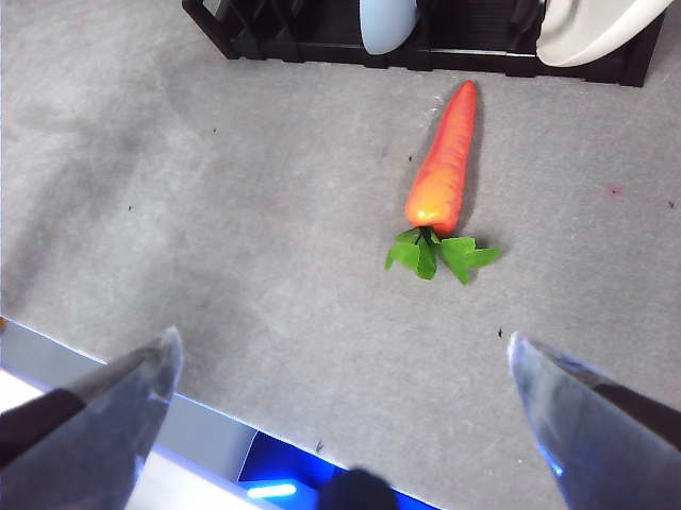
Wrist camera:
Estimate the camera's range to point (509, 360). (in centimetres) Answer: about 34.4 cm
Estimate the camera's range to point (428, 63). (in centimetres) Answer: about 42.3 cm
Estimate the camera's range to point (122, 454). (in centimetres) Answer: about 10.2 cm
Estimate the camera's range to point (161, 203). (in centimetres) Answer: about 49.1 cm
